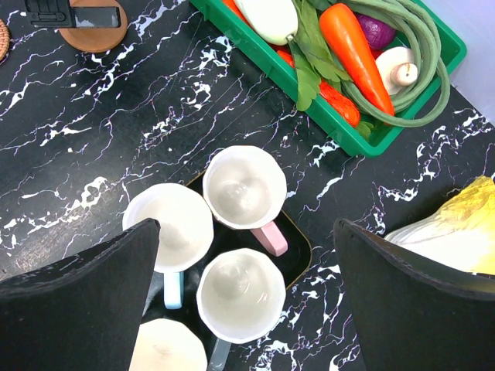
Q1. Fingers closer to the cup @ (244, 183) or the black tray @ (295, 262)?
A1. The cup.

